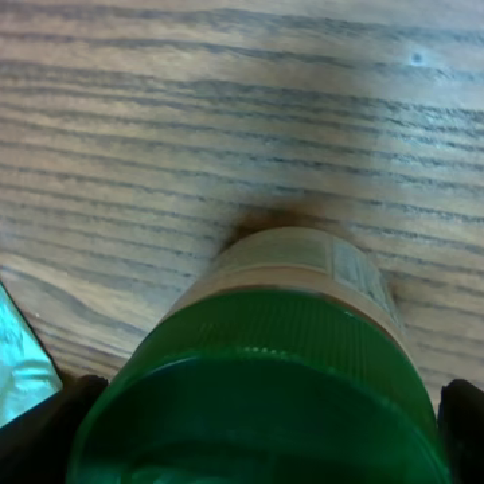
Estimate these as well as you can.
Gripper needs to face the green-lidded jar located at x=265, y=391. What's the shift across and up/down?
A) left 0.2 cm, down 2.2 cm B) left 0.2 cm, up 2.2 cm
B
From this vantage point, how far off is the green-lidded jar located at x=265, y=391?
A) 6.7 cm B) 3.4 cm C) 13.1 cm D) 25.6 cm
A
